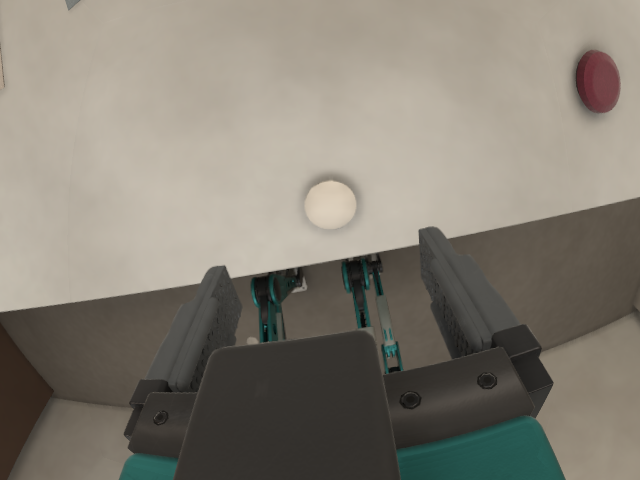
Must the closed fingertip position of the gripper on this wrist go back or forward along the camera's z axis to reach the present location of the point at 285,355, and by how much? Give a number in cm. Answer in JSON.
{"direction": "back", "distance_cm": 10.6}

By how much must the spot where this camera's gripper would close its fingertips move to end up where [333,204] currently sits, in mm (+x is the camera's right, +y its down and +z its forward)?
(8, -44, 96)

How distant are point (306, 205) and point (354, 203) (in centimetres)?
3.9

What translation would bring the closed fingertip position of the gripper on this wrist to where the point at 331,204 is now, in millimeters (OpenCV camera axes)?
(7, -44, 96)

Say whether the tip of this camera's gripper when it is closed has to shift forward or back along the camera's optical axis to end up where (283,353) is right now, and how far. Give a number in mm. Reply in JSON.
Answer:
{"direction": "back", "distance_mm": 105}

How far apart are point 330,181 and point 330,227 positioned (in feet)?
0.13

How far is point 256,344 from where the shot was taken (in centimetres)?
5.6

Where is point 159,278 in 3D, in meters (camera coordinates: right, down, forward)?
(-0.165, 0.040, 0.300)

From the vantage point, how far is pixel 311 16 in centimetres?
19.6

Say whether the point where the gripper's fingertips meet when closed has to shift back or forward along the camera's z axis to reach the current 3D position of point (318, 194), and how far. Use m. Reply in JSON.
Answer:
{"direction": "forward", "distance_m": 0.093}

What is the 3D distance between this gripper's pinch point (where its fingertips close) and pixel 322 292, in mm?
1094

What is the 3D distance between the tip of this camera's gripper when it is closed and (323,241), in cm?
12.6

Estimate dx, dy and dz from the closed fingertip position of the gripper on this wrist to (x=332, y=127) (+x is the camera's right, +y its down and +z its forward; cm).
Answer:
(0.7, -10.2, 7.9)

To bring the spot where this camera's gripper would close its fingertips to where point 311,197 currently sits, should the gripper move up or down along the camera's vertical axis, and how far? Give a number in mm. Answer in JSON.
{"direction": "up", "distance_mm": 49}

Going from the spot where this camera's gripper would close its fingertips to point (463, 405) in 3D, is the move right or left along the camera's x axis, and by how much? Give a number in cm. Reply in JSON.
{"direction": "right", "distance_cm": 2.7}

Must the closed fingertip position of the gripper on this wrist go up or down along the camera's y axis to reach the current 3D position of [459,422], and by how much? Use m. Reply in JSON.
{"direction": "down", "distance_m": 0.021}

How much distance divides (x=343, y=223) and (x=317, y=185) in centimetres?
3.9

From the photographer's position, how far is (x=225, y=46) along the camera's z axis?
205 mm

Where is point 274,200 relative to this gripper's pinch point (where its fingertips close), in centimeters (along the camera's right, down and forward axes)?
(-4.0, -4.8, 10.7)

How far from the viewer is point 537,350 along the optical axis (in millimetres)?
70
